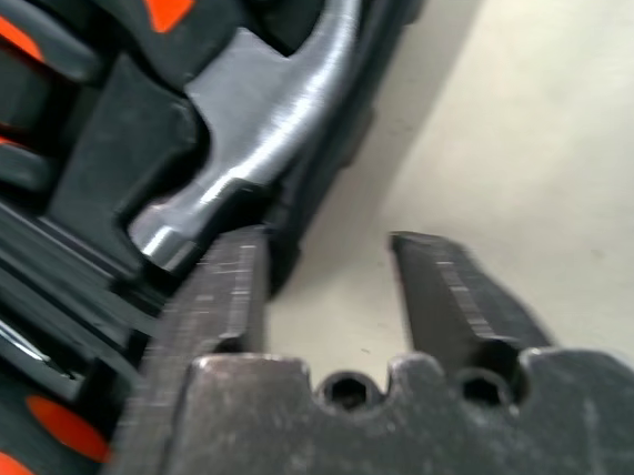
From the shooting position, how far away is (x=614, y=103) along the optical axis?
0.333 feet

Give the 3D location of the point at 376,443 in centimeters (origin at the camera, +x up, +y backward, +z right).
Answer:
(-2.4, -5.1, 0.7)

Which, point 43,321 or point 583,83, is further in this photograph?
point 43,321

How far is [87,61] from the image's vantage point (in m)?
0.116

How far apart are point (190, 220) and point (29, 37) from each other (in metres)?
0.069

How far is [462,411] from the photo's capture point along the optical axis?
5.5 centimetres

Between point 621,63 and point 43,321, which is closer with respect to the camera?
point 621,63

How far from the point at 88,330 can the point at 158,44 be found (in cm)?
7.9

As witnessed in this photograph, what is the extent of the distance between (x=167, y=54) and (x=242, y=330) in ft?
0.257

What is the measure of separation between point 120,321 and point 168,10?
0.264 ft

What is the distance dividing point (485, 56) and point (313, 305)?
7.8cm

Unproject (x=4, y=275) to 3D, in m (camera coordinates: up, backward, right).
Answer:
(-0.011, -0.124, -0.091)

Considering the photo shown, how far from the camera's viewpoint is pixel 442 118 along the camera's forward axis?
0.367 ft

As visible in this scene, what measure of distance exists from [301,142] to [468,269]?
48mm

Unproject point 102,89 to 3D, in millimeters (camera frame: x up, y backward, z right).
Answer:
(42, -121, -61)

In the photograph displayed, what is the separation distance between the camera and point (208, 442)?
0.051 m

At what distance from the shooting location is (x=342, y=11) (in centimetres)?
10.1

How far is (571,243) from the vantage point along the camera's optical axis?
10.9cm

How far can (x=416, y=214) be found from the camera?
0.385ft

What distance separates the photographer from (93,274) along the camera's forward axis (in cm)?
11.5
